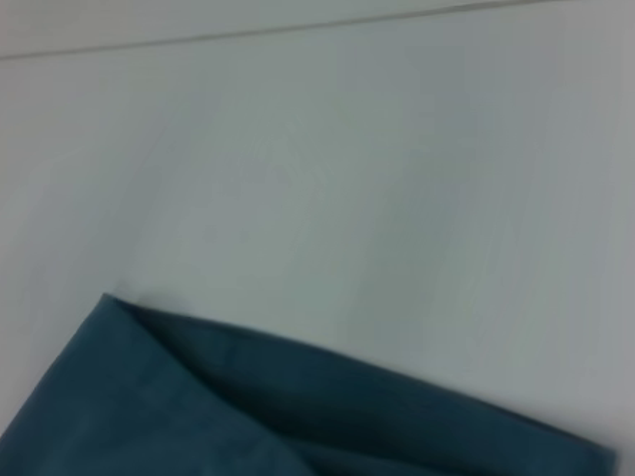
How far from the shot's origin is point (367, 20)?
0.40 meters

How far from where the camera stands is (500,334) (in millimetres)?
290

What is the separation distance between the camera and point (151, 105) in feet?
1.46

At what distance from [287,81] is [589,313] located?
0.609 ft

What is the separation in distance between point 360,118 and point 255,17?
102mm

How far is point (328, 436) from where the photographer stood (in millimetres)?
296

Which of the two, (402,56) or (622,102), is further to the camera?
(402,56)

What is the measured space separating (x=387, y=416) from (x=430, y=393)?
0.054ft

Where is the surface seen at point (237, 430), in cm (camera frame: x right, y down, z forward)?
(-2.9, 7.0, 31.3)

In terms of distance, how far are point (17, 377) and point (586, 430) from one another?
0.846 ft

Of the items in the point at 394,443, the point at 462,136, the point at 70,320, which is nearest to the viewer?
the point at 394,443

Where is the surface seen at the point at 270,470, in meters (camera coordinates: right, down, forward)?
(-0.016, 0.079, 0.294)

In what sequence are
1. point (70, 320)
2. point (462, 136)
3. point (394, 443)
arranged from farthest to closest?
point (70, 320)
point (462, 136)
point (394, 443)

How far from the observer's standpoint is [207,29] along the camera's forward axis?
1.477 feet

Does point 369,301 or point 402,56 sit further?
point 402,56

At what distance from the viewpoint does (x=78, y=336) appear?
385 mm

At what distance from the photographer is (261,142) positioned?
391 millimetres

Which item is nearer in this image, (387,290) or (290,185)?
(387,290)

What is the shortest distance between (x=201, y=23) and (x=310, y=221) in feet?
0.51

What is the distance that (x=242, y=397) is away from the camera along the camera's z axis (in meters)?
0.33

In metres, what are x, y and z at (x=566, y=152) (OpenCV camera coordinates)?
(0.088, -0.030, 0.310)

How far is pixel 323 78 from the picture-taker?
1.280ft
